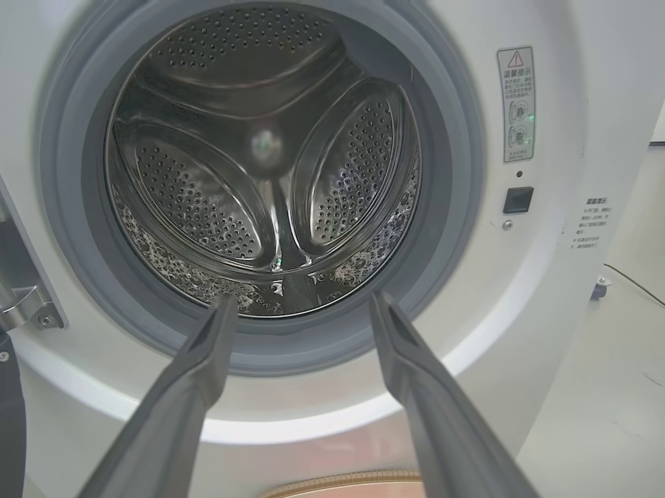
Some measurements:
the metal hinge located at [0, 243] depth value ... 20.5 cm
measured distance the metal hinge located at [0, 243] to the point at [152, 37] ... 17.3 cm
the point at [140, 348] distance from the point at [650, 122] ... 43.1 cm
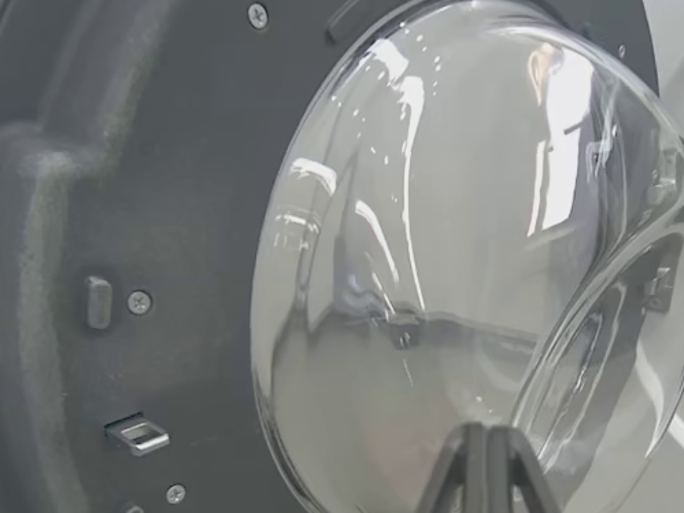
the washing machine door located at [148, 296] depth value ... 22.8 cm
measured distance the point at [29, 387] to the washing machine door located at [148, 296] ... 4.2 cm
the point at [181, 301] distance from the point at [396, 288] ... 7.7 cm
